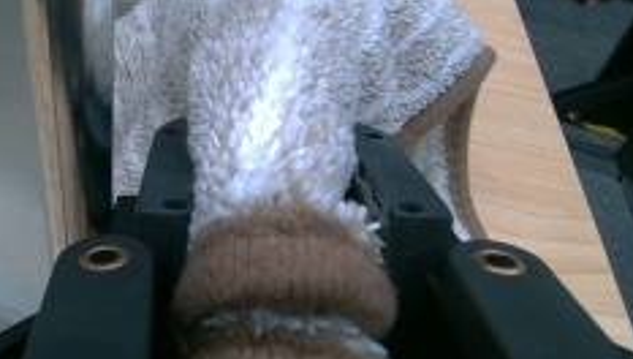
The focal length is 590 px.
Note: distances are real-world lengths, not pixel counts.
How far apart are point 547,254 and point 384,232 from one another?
168 millimetres

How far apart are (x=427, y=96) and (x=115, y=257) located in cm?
8.9

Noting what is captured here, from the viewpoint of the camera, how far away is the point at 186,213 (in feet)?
0.264

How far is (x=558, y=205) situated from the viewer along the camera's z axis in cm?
25.4

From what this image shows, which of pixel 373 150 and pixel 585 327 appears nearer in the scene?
pixel 585 327

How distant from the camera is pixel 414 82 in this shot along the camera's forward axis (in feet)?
0.454

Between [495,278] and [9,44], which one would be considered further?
[9,44]

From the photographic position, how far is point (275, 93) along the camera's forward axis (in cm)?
9.6

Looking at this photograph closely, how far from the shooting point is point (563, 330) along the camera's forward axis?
0.218ft

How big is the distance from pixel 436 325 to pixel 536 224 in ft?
0.580

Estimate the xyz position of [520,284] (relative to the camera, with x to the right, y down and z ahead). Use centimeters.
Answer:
(2.3, 1.2, 7.4)

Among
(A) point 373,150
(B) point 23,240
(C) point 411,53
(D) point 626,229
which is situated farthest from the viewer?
(D) point 626,229

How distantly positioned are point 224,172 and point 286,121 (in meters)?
0.014

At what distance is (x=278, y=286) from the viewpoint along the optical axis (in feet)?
0.238

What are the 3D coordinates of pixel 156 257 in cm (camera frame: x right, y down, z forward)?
(-2.2, 1.1, 7.9)

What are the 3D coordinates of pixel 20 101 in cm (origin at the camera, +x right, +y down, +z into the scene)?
(-11.9, -3.1, 22.1)

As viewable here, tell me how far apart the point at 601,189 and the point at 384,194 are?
133.8 centimetres

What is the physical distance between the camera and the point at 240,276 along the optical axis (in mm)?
73

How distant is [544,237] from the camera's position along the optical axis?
23.9 cm

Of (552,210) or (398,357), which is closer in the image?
(398,357)

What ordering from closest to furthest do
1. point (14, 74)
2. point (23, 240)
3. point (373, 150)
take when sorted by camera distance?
1. point (373, 150)
2. point (23, 240)
3. point (14, 74)

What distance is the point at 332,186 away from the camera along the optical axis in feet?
0.289

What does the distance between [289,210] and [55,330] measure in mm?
35
